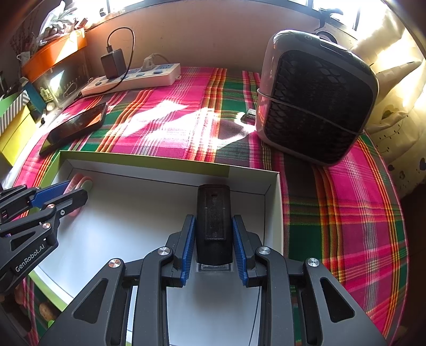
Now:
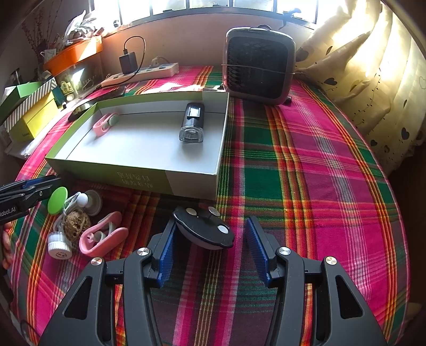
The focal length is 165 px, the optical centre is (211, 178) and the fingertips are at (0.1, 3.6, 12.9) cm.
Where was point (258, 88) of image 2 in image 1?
[312, 147]
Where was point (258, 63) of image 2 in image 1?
[322, 108]
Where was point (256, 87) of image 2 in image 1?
[310, 146]
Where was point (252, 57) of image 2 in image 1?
[314, 95]
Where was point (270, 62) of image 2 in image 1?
[341, 110]
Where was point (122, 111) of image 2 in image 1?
[99, 169]
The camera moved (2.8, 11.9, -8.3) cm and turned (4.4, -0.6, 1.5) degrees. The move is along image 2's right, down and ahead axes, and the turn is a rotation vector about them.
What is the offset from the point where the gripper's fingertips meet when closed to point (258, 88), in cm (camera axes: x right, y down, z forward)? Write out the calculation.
Match in image 1: (312, 147)
Lens distortion: too large to triangulate
Estimated depth ~ 22.6 cm
Right of the camera ~ 7.5 cm
Down from the camera ~ -14.4 cm
Offset = (right, down, depth) - fingertips = (7.5, -14.4, 22.6) - (0.1, 3.6, 12.9) = (7.4, -18.0, 9.7) cm
Would the fingertips close on that exact spot? no
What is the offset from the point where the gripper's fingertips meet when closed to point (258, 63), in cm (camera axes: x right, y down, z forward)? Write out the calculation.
Match in image 1: (322, 108)
Lens distortion: too large to triangulate
Estimated depth ~ 19.7 cm
Right of the camera ~ 7.1 cm
Down from the camera ~ -17.4 cm
Offset = (right, down, depth) - fingertips = (7.1, -17.4, 19.7) - (0.1, 3.6, 12.9) = (7.0, -21.0, 6.8) cm
Would the fingertips close on that exact spot? no
